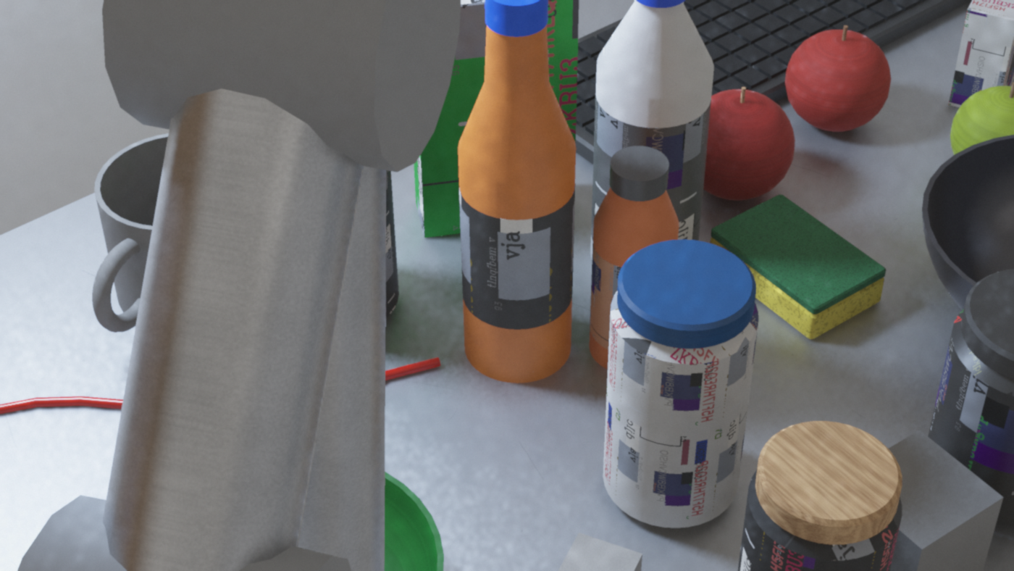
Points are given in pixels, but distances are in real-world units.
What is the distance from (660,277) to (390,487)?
16.6 centimetres

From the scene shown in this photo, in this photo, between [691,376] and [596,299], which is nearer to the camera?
[691,376]

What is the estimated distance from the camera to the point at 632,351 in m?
0.77

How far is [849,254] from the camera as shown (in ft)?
3.17

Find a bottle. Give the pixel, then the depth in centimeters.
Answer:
(517, 205), 84.3 centimeters

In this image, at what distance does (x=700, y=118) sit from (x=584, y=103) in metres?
0.19

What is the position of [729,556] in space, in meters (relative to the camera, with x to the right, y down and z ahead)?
(0.110, 0.134, 0.832)

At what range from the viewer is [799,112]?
42.66 inches

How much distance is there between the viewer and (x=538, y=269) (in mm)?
873

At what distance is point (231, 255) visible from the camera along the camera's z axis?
0.42 metres

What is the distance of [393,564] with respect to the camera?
0.81 m

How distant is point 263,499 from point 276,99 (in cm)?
10.1

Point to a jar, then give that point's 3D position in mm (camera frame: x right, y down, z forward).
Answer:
[679,382], at (79, 44, 772)

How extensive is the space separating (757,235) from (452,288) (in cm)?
18.0

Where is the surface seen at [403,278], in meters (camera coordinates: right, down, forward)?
(-0.061, -0.004, 0.992)

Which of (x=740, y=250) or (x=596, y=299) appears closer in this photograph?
(x=596, y=299)

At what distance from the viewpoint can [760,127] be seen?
100.4cm

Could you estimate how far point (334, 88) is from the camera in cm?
40.8

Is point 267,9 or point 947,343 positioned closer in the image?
point 267,9
